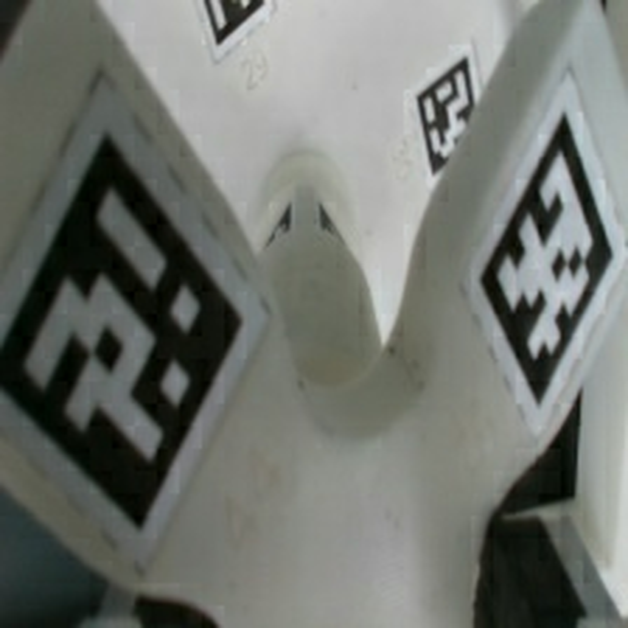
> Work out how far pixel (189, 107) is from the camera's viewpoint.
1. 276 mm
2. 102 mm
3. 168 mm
3
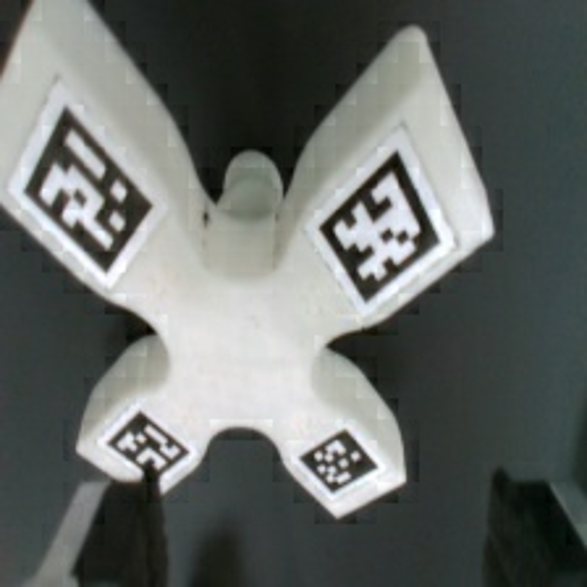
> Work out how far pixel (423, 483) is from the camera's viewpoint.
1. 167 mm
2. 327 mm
1
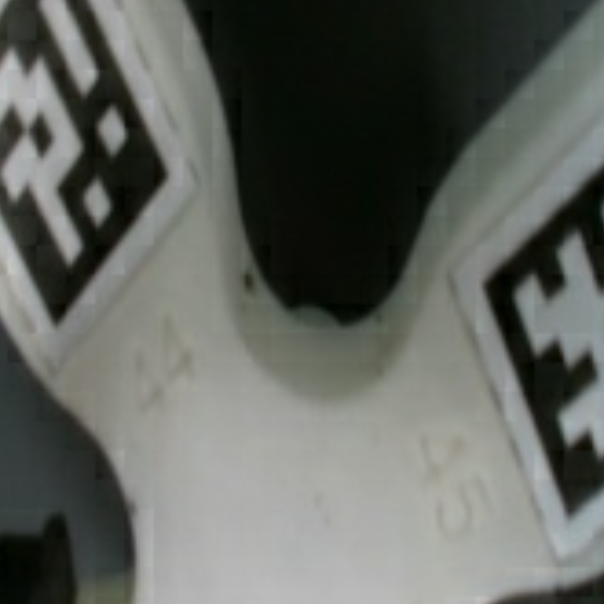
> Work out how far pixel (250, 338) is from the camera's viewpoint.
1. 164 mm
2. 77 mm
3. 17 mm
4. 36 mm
2
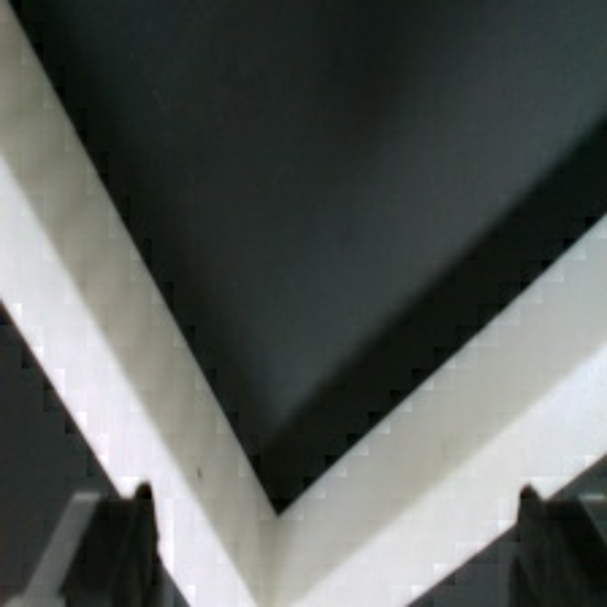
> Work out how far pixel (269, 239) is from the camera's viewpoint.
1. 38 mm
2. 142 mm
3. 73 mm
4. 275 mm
2
